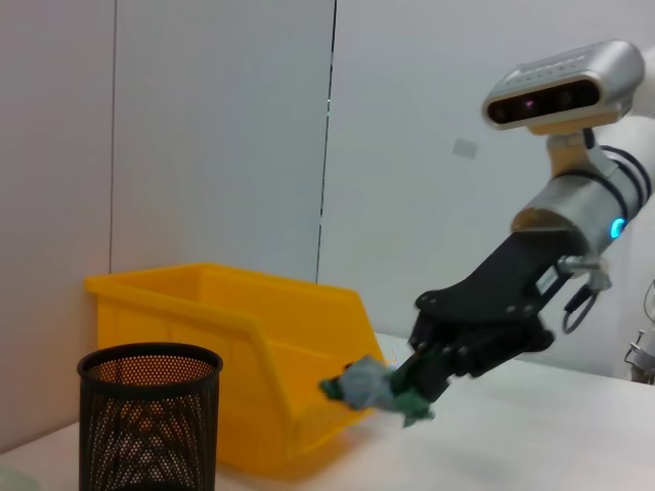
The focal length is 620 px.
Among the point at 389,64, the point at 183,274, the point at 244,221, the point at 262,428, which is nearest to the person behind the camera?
the point at 262,428

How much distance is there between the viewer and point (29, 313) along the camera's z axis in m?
0.480

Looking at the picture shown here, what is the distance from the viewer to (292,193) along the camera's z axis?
82.9cm

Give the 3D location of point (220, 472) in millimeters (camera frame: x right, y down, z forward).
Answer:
(-73, 165, 462)

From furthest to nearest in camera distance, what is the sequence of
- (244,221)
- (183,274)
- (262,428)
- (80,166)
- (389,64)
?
(389,64), (244,221), (183,274), (80,166), (262,428)

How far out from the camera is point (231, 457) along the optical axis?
1.515 feet

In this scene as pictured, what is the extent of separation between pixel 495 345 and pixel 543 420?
0.917 ft

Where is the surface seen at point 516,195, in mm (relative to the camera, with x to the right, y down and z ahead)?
(250, -67, 801)

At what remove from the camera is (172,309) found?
471 millimetres

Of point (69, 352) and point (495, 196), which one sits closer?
point (69, 352)

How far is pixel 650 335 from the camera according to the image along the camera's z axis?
195.7 cm

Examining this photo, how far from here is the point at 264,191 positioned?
0.763 metres

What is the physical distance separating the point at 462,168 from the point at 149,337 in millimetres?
494

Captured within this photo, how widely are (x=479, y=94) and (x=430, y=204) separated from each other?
15.4 centimetres

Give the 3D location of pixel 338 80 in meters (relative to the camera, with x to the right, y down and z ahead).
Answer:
(0.025, -0.236, 0.878)

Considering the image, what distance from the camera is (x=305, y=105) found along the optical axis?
0.830 meters

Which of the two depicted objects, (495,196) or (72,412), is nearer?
(72,412)

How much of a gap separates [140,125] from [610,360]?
60.9 centimetres

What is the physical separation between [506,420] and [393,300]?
304 mm

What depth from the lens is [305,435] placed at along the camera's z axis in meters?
0.433

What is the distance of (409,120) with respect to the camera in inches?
33.25

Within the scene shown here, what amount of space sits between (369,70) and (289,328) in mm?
439
